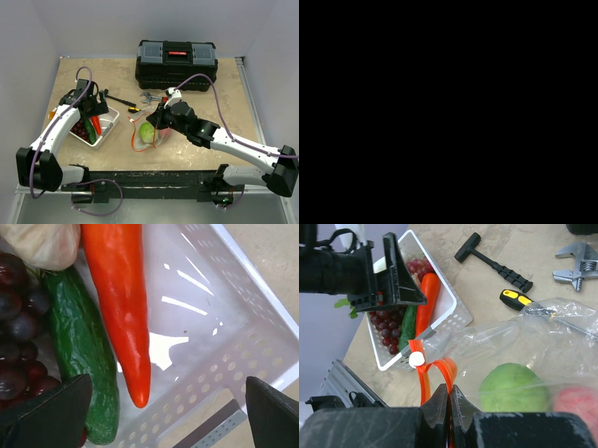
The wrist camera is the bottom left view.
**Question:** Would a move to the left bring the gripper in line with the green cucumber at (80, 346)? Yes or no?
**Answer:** yes

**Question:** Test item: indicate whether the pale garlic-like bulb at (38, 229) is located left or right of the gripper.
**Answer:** left

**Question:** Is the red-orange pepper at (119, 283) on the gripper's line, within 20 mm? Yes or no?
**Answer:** no

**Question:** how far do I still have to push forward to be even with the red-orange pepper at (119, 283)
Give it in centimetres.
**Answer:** 7.9

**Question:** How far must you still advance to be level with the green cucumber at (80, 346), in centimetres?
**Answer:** 5.3

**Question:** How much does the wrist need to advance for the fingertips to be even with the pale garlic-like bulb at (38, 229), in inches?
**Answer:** 2.8

